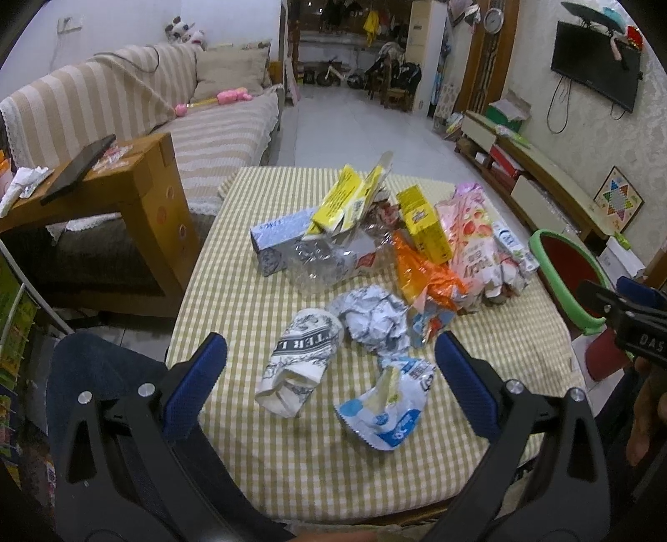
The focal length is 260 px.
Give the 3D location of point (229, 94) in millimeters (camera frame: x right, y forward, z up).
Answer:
(-565, 1125, 930)

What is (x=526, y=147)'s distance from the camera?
1.255 m

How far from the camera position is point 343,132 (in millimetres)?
1920

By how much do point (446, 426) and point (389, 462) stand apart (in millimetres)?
67

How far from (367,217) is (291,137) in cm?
172.8

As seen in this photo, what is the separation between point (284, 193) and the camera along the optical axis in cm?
42.5

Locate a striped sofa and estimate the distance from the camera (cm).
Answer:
(188, 113), 105.1 cm

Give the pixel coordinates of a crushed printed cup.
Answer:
(300,359)

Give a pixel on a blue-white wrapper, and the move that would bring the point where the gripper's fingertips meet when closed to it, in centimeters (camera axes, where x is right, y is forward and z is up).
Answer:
[388,409], offset (4.6, 4.6, -8.2)

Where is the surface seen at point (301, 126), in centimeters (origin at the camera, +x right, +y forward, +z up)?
(-25.4, 198.0, 116.8)

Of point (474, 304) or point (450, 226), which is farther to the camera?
point (450, 226)

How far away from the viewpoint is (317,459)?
0.171 meters

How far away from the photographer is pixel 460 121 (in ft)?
6.475

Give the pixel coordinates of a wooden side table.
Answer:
[104,184]

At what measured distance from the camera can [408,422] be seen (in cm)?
17.3

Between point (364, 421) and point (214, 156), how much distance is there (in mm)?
732

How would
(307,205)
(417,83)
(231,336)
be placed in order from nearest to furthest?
1. (231,336)
2. (307,205)
3. (417,83)

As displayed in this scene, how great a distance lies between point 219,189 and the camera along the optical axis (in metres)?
0.504

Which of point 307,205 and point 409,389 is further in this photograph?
point 307,205

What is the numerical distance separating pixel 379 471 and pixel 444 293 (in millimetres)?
182

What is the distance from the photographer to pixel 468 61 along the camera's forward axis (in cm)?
181.5
